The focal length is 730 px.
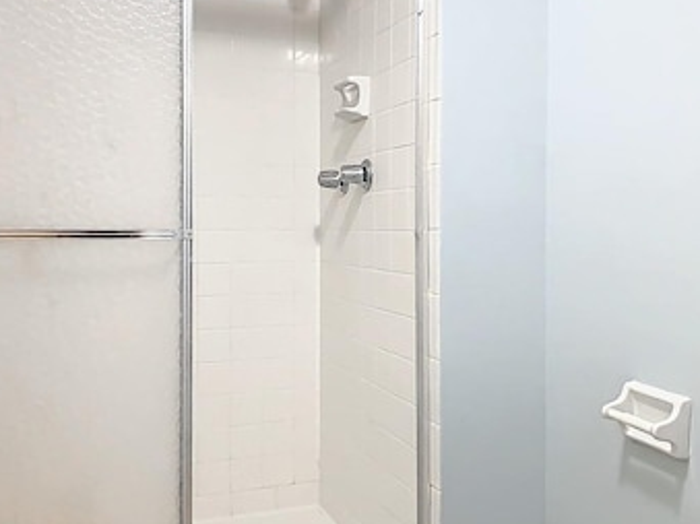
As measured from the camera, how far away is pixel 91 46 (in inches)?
63.5

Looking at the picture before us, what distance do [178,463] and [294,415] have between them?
44.3 inches

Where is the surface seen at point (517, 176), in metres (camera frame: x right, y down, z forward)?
(0.45, -0.23, 1.97)

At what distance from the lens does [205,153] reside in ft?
8.73

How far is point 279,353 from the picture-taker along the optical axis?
9.23ft

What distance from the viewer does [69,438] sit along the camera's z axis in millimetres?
1643

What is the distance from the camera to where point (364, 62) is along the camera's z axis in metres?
2.36

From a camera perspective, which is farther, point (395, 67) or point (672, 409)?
point (395, 67)

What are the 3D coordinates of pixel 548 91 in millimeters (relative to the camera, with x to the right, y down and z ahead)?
(542, -467, 1989)

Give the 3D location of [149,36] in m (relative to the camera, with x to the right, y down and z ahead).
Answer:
(-0.46, -0.52, 1.66)

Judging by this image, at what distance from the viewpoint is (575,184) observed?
1903 mm

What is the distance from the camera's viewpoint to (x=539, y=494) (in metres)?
2.04

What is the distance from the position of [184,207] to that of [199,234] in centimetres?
99

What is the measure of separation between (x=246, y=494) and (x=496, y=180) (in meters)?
1.58

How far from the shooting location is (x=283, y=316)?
2804mm

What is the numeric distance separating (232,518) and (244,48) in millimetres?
1751

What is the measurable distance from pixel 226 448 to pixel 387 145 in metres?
1.33

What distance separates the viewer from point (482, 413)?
1.97 m

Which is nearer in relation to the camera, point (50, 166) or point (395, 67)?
point (50, 166)

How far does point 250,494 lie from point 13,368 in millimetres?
1405
